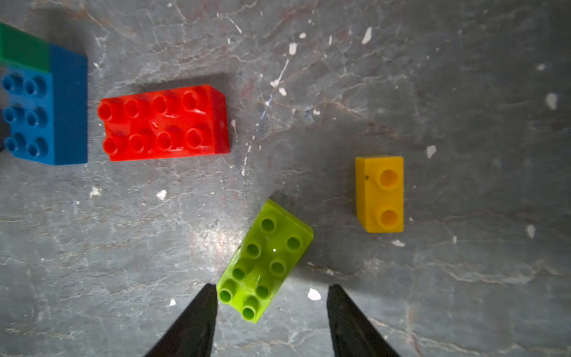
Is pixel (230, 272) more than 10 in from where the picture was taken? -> no
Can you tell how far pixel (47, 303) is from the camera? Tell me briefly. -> It's about 6.2 in away.
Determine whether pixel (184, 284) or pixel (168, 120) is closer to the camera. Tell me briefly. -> Pixel (168, 120), I think.
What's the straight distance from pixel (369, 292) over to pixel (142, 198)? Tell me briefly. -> 5.7 in
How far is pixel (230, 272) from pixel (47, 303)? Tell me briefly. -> Approximately 6.6 in.
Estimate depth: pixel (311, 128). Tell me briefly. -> It's about 4.1 in away.
